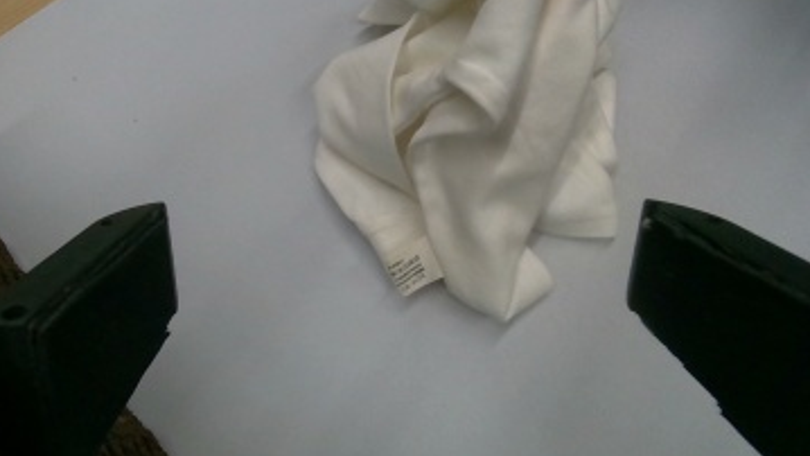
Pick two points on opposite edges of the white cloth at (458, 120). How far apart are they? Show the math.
Real size ~ 15.9 cm
Endpoints: (319, 120), (610, 120)
Size in pixels = 610 - 319 = 291 px
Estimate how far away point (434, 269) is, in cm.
23.7
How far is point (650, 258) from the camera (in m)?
0.09
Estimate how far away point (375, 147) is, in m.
0.25
